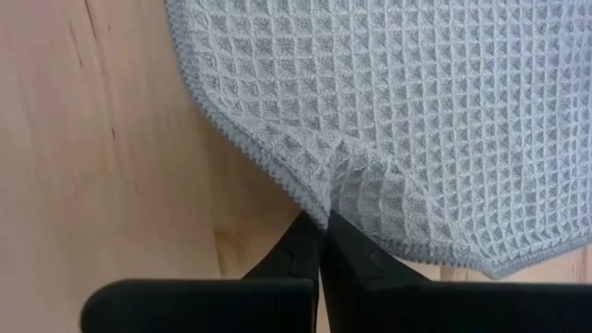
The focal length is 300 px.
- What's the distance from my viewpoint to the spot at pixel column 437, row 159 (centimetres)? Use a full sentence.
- In this image, the depth of the spot at pixel column 437, row 159 is roughly 12.2 cm.
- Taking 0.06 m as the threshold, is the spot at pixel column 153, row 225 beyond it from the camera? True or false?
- True.
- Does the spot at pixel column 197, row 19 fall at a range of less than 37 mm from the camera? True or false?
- False.
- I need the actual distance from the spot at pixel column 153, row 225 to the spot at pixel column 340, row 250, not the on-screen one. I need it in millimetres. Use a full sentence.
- The vector from the spot at pixel column 153, row 225 to the spot at pixel column 340, row 250 has a length of 62 mm.
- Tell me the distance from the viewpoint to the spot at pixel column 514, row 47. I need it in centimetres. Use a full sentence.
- The camera sees the spot at pixel column 514, row 47 at a depth of 12.6 cm.
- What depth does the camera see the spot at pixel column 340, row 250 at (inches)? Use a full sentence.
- The range from the camera to the spot at pixel column 340, row 250 is 2.9 in.
